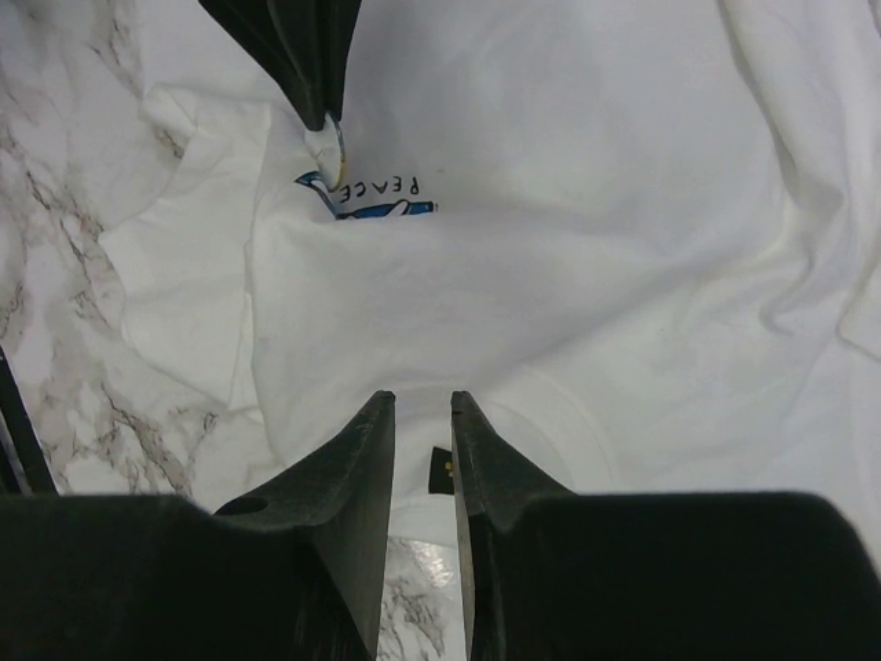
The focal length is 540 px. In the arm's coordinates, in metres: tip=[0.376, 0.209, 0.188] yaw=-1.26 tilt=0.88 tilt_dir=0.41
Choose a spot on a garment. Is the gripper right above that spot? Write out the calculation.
Garment: at (640, 269)
Going straight down, the gripper lands at: (463, 373)
Gap right in the picture ≈ 0.088 m
Gap up in the picture ≈ 0.052 m
Picture right, in the arm's axes = (cos(yaw), sin(yaw)) = (cos(-1.26), sin(-1.26)) = (0.306, -0.952)
Picture up, in the arm's axes = (-sin(yaw), cos(yaw)) = (0.952, 0.306)
Move = gap right × picture right + gap up × picture up = 0.088 × (0.306, -0.952) + 0.052 × (0.952, 0.306) = (0.076, -0.068) m
Target = tip + move = (0.376, 0.209) + (0.076, -0.068) = (0.452, 0.141) m
Distance to move = √(0.076² + (-0.068)²) = 0.102 m
Lined up (within 0.02 m)? 0.102 ≥ 0.02, so no
